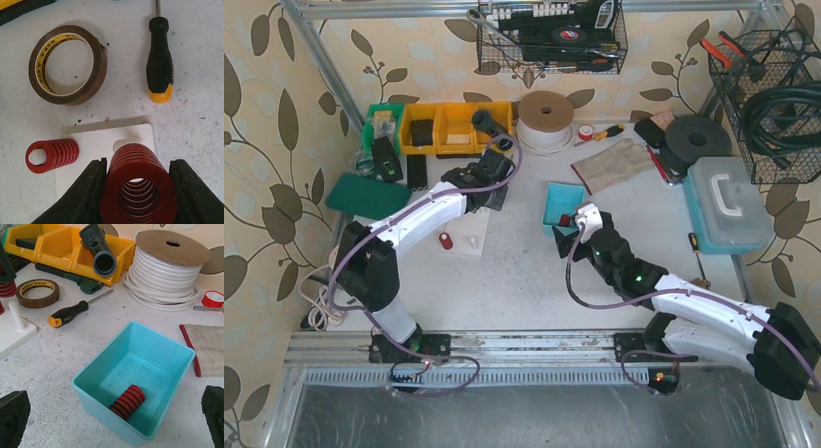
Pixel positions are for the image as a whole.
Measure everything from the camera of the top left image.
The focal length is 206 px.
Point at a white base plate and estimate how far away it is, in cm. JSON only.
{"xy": [91, 145], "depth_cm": 23.3}
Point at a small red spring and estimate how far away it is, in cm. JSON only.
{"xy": [51, 154], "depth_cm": 18.7}
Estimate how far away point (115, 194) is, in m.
0.080
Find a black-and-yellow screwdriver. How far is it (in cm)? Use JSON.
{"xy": [159, 66], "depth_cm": 21.4}
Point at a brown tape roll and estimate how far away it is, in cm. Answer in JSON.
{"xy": [67, 65], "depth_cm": 26.9}
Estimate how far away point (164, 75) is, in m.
0.212
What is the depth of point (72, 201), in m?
0.057
